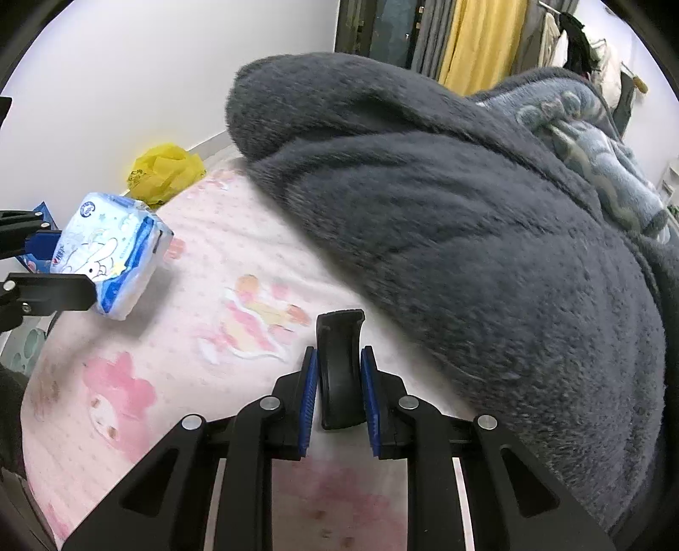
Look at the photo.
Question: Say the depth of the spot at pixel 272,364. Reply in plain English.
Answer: Seen from the camera, the spot at pixel 272,364 lies at a depth of 5 in.

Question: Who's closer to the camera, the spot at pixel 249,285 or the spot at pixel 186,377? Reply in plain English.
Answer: Between the spot at pixel 249,285 and the spot at pixel 186,377, the one more in the foreground is the spot at pixel 186,377.

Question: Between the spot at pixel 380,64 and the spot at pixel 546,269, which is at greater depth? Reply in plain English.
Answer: Between the spot at pixel 546,269 and the spot at pixel 380,64, the one that lies farther from the camera is the spot at pixel 380,64.

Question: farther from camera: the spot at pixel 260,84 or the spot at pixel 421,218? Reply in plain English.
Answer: Checking the spot at pixel 260,84 against the spot at pixel 421,218, the farther from the camera turns out to be the spot at pixel 260,84.

